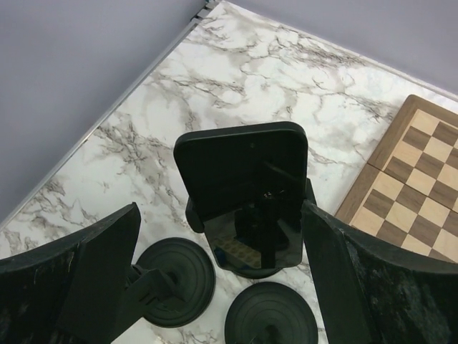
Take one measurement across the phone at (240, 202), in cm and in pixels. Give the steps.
Real size ≈ 7.7 cm
Opposite edges: (186, 209), (305, 195)
Size in pixels = √((305 − 186)² + (209 − 195)²) = 120 px
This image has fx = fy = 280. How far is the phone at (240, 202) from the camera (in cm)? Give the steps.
Depth = focal length × real size / size in pixels = 280 × 7.7 / 120 = 18.0 cm
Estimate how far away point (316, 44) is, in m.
0.51
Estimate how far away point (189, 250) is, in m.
0.37
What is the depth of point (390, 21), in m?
0.42
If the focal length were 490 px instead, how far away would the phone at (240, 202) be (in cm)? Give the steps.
Depth = focal length × real size / size in pixels = 490 × 7.7 / 120 = 31.4 cm
